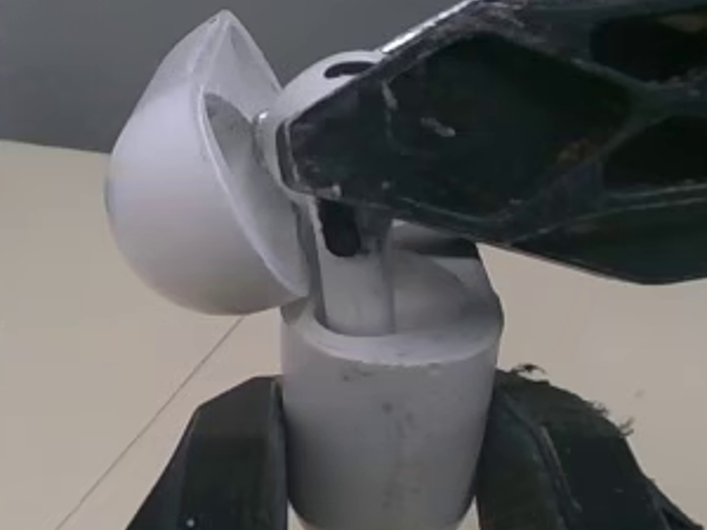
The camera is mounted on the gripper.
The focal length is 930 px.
**Question:** Tell me how far into the scene the white earbud case at column 373, row 429 sits, measured from the camera.
(A) 12.6 centimetres (B) 8.0 centimetres
**Answer:** B

**Question:** What depth does the camera see point column 578, row 81 at?
(A) 13.5 centimetres (B) 6.4 centimetres (C) 28.3 centimetres (D) 59.4 centimetres
**Answer:** B

**Question:** Which one is more distant from the lens: point column 625, row 104 or point column 286, row 432?
(A) point column 625, row 104 (B) point column 286, row 432
**Answer:** B

**Question:** Camera distance of point column 349, row 439?
(A) 4.7 centimetres (B) 8.1 centimetres (C) 13.9 centimetres (D) 23.8 centimetres
**Answer:** B

**Question:** Is point column 529, row 432 at less than 20 centimetres from the camera?
(A) Yes (B) No
**Answer:** A

